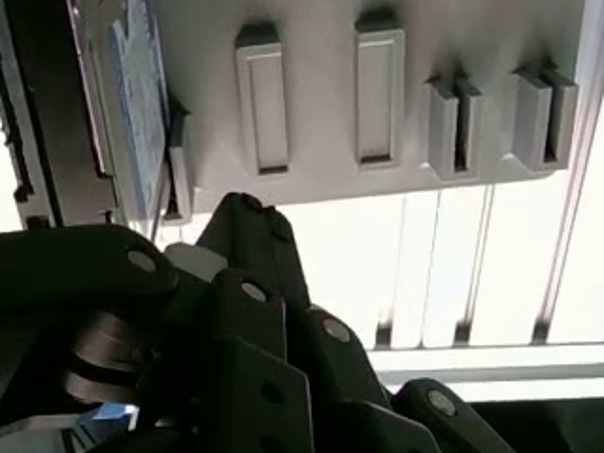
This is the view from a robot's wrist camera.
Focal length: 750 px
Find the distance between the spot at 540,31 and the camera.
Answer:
12.5 in.
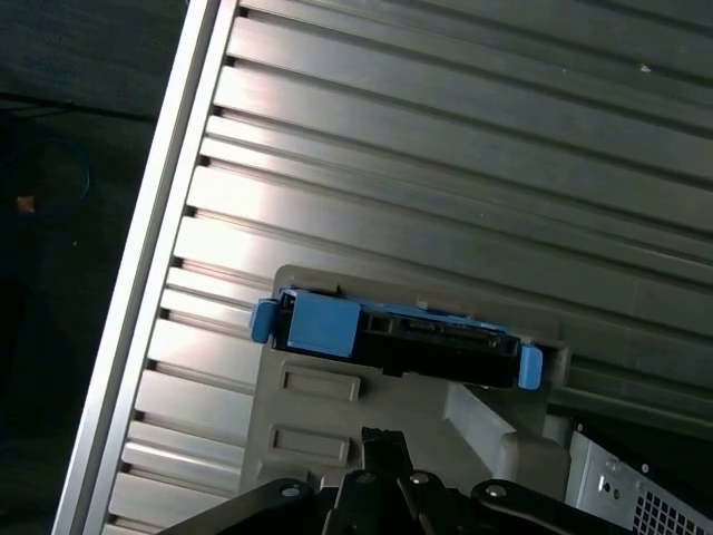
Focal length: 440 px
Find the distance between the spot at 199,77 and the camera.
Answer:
13.1 in.
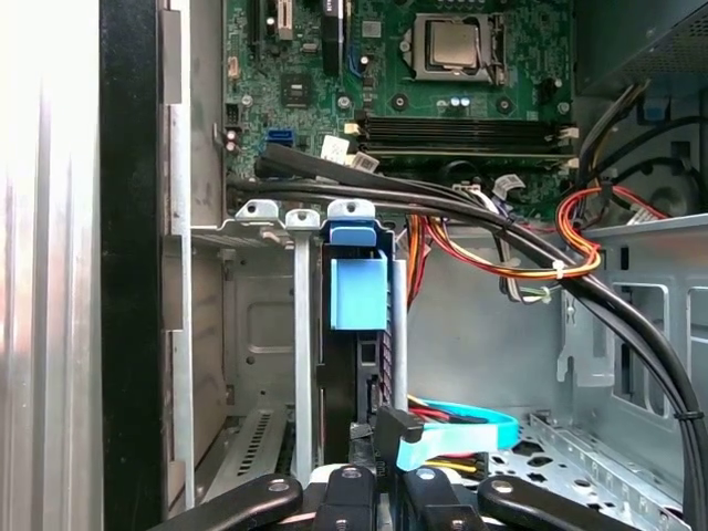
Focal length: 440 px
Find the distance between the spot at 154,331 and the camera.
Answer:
5.5 in.
